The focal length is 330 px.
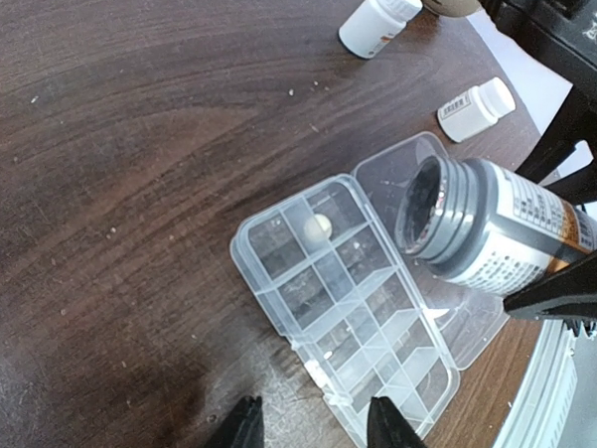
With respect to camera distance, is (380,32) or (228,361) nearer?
(228,361)

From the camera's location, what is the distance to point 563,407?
24.3cm

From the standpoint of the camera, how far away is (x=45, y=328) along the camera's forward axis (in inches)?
3.51

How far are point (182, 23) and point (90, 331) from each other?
0.158 metres

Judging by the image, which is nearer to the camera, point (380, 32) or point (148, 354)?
point (148, 354)

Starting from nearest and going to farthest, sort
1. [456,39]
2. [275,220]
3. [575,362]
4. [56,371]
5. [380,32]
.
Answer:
[56,371] < [275,220] < [380,32] < [575,362] < [456,39]

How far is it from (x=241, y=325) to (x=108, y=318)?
0.168 ft

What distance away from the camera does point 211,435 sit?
0.105 m

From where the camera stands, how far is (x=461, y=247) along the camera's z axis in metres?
0.109

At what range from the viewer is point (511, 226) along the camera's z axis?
0.101 meters

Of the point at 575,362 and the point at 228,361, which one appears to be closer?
the point at 228,361

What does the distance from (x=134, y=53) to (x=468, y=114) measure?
8.88 inches

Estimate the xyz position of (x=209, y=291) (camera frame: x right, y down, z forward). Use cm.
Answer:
(-3.4, 2.6, 12.3)

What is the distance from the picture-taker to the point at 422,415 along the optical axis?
136mm

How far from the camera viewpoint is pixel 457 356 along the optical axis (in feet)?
0.585

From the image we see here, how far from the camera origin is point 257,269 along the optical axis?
0.414 ft

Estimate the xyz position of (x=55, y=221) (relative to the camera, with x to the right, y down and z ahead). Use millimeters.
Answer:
(-90, -2, 101)

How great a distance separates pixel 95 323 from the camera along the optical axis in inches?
3.90

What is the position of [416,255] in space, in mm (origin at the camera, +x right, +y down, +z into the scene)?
(44, 12, 119)

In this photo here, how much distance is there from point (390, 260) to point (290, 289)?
5.5cm

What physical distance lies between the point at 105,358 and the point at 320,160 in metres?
0.133

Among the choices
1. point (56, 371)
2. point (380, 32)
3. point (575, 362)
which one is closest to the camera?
point (56, 371)

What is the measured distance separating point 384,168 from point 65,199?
0.548ft
